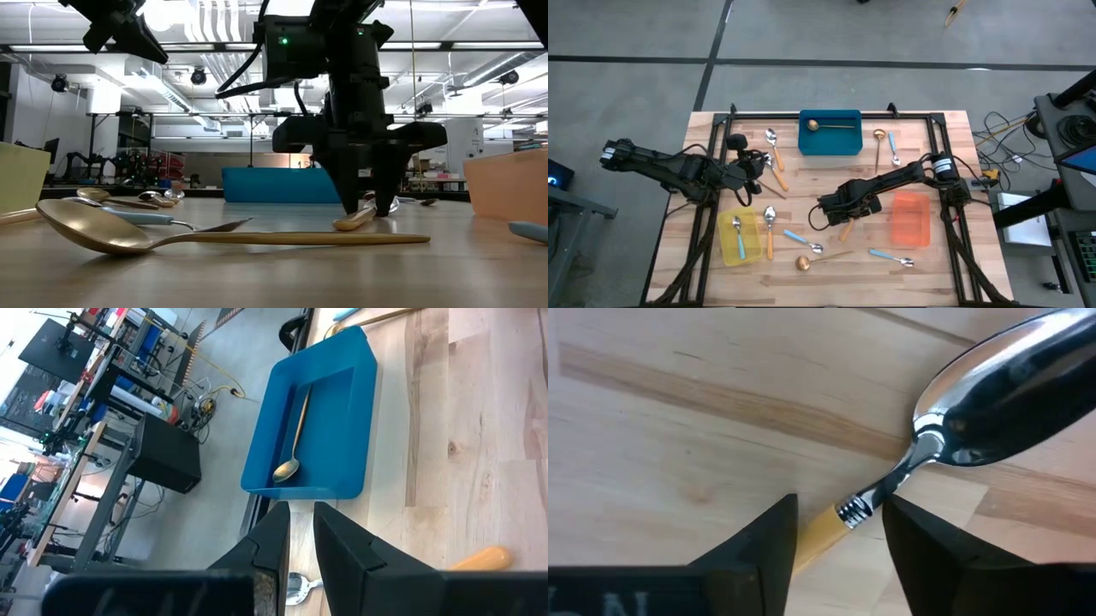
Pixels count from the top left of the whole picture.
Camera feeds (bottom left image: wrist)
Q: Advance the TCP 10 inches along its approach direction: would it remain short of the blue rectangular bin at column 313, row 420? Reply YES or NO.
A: YES
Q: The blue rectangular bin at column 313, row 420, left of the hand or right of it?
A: Hmm, right.
